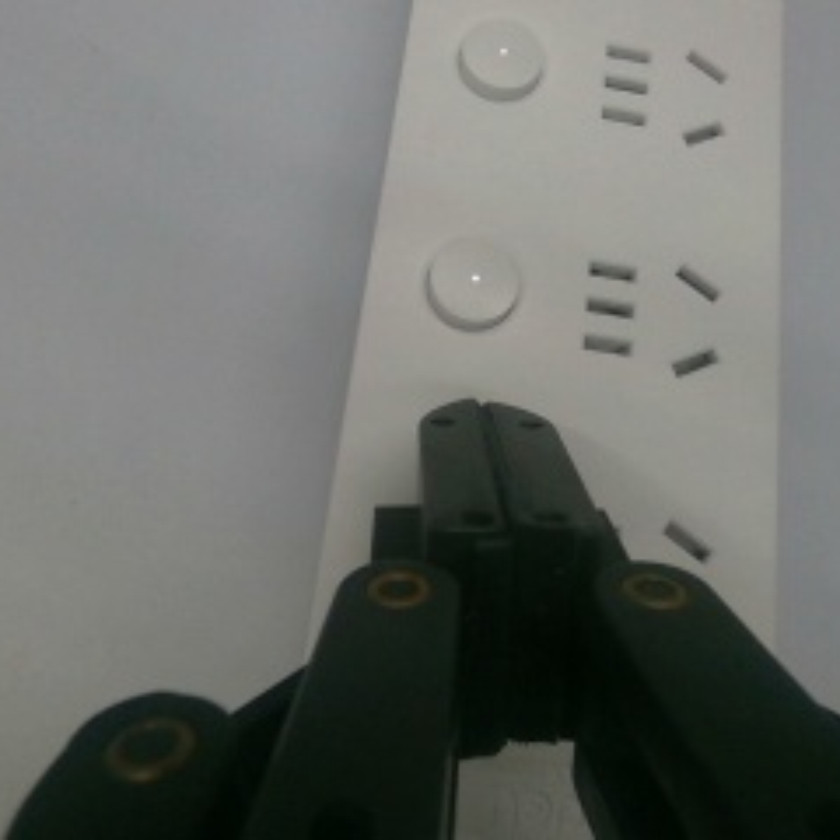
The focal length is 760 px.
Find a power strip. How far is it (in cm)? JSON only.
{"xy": [635, 194], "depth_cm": 13.4}
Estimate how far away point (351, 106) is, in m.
0.164
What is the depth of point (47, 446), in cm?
13.9
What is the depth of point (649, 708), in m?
0.058
